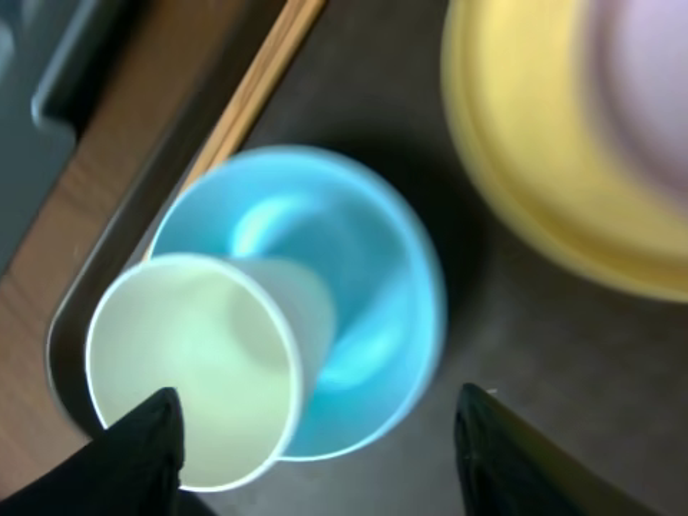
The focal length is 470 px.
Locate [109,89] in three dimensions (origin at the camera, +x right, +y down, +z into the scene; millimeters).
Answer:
(-124, -89, 236)

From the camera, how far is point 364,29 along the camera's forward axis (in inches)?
8.07

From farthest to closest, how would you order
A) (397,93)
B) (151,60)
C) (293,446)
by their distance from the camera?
(151,60) → (397,93) → (293,446)

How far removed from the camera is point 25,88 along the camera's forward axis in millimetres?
197

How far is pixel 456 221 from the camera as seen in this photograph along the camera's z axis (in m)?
0.206

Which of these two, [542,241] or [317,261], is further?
[317,261]

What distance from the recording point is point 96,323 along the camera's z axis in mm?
147

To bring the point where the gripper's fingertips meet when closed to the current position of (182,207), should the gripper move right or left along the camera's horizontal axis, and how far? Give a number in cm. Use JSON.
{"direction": "left", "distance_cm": 5.6}

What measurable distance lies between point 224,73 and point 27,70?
0.086 metres

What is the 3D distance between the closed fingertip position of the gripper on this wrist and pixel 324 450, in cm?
9.2

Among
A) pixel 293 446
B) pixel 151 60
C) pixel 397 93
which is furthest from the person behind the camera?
pixel 151 60

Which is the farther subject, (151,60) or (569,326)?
(151,60)

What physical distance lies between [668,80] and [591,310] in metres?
0.093

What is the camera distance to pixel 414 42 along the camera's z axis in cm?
20.1

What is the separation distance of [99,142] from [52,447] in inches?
7.18

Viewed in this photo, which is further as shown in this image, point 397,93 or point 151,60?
point 151,60

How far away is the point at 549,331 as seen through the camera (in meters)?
0.203

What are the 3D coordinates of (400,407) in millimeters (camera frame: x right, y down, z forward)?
(22, 58, 183)

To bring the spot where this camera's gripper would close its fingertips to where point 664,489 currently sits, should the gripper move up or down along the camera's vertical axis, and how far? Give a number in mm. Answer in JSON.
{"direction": "down", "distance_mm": 60}

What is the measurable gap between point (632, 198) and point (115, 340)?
0.662 feet

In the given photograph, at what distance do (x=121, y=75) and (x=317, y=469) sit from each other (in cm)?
22.5

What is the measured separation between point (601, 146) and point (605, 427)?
116mm

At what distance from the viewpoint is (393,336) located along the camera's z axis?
20.5cm

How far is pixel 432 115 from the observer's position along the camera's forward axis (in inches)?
7.98

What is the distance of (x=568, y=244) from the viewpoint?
0.187 meters

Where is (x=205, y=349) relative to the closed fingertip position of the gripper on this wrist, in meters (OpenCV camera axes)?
(-0.048, 0.002, 0.087)

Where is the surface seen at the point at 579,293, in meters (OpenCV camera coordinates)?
(0.097, 0.015, 0.199)
